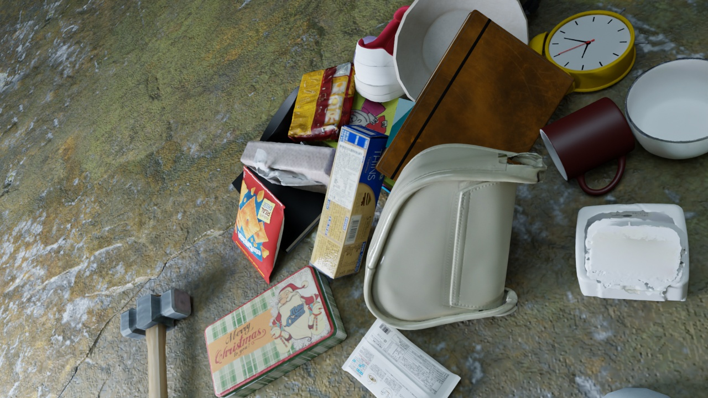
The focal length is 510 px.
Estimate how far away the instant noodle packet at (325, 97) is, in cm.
78.0
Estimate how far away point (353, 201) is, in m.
0.670
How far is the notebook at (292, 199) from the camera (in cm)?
86.7
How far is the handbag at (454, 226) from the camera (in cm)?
59.6
